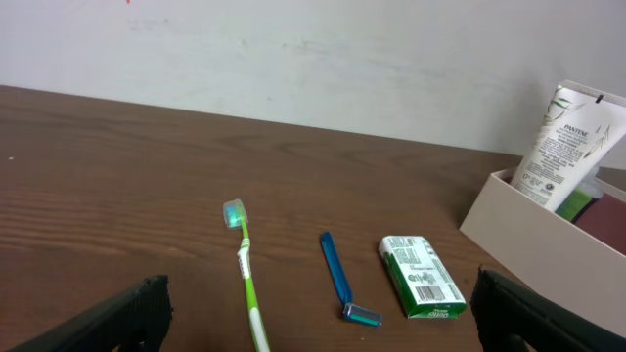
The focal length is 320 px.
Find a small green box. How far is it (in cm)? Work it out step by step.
Location: (426, 289)
Edges: (400, 236), (440, 316)
Size in pixels = √((440 − 400)² + (316 − 236)²) = 89 px
Physical size ≈ 8.6 cm
Depth = focal length × physical size / size in pixels = 320 × 8.6 / 89 = 30.9 cm
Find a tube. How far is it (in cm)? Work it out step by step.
Location: (583, 128)
Edges: (544, 206), (600, 91)
Size in pixels = √((600 − 544)² + (206 − 91)²) = 128 px
Physical size ≈ 12.4 cm
Depth = focal length × physical size / size in pixels = 320 × 12.4 / 128 = 31.0 cm
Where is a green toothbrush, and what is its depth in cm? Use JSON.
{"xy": [236, 218], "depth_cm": 34.3}
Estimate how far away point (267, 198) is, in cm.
40.2
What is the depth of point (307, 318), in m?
0.273
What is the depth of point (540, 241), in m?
0.331
